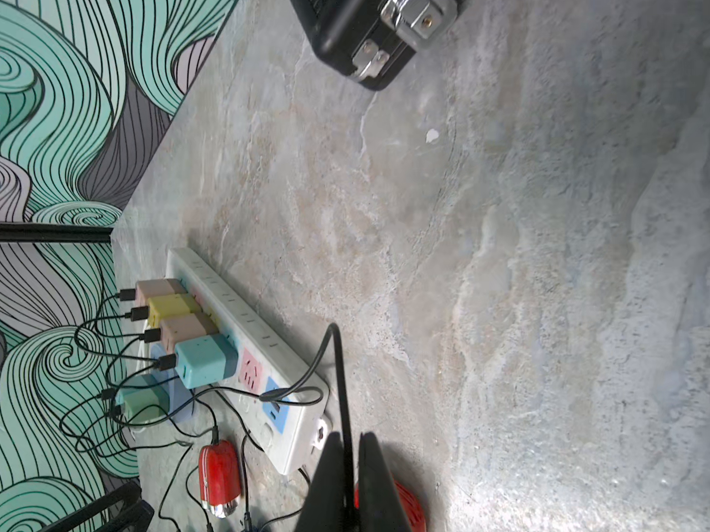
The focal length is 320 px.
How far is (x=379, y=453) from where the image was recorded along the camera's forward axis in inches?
3.29

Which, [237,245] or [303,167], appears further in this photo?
[237,245]

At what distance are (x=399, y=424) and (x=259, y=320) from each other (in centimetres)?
16.7

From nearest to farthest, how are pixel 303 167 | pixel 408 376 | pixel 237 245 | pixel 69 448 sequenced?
pixel 408 376 → pixel 303 167 → pixel 237 245 → pixel 69 448

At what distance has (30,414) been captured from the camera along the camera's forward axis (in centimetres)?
60.3

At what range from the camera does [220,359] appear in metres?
0.292

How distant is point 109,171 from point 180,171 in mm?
249

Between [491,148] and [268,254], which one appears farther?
[268,254]

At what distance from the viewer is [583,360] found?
0.512 ft

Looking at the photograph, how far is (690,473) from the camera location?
0.134 meters

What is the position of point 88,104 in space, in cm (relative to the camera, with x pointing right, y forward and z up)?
(-39.2, 45.7, 22.1)

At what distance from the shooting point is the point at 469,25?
18.9cm

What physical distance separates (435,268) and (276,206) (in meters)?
0.174

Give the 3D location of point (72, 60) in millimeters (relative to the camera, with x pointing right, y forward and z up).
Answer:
(-361, 397, 244)

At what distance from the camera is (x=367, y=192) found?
0.238 metres

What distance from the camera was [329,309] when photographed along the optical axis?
10.46 inches

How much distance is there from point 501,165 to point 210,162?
34.9 cm

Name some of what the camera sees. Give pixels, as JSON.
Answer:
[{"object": "black cable", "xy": [337, 361]}]
